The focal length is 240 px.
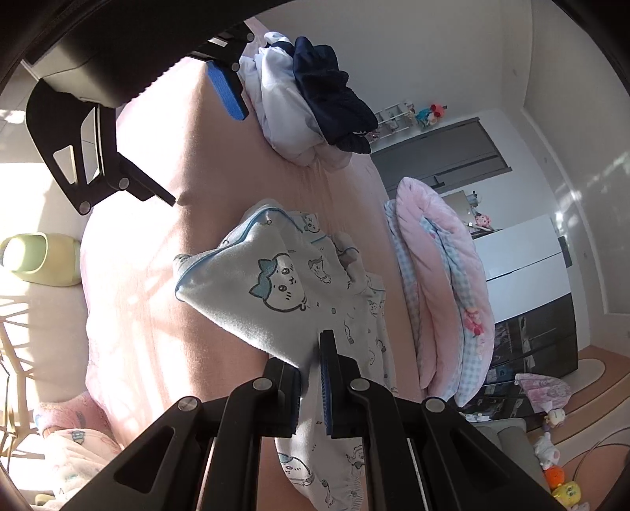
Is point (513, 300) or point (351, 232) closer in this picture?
point (351, 232)

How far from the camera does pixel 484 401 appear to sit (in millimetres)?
1631

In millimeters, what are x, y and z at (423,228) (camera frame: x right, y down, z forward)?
(432, -178, 885)

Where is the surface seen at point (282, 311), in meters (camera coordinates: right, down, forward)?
(-0.015, 0.018, 0.111)

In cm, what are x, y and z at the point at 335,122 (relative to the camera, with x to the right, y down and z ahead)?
(2.5, -17.4, 24.0)

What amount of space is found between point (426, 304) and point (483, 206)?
1.956 metres

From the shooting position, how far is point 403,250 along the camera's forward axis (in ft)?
3.126

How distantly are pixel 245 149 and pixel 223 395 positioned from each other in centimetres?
22.5

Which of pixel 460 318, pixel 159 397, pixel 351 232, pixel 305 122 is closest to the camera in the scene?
pixel 159 397

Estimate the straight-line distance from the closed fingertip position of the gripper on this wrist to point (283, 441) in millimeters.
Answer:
89

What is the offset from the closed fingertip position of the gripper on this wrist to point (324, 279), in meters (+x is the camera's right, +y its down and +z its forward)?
(0.010, -0.030, 0.131)

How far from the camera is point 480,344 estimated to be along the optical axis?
0.711 m

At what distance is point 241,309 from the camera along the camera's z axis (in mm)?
104

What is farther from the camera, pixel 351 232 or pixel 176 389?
pixel 351 232

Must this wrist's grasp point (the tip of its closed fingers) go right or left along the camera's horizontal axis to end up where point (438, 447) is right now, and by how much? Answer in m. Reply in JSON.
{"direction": "right", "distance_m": 0.033}

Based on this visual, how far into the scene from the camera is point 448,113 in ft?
7.166

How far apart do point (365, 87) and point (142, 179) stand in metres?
2.591

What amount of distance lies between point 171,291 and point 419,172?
301.8 centimetres

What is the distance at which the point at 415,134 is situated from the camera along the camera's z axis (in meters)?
2.501

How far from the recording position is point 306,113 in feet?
0.773

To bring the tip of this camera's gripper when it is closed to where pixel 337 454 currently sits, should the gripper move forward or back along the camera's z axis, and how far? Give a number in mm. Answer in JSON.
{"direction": "forward", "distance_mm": 43}

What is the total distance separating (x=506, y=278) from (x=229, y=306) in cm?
227.7

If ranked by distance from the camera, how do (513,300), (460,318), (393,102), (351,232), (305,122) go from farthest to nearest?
(393,102) > (513,300) > (460,318) > (351,232) > (305,122)

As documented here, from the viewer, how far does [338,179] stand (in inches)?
20.30

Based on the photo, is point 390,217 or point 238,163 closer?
point 238,163

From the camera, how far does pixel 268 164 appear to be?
255 millimetres

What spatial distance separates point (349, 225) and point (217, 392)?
0.416 metres
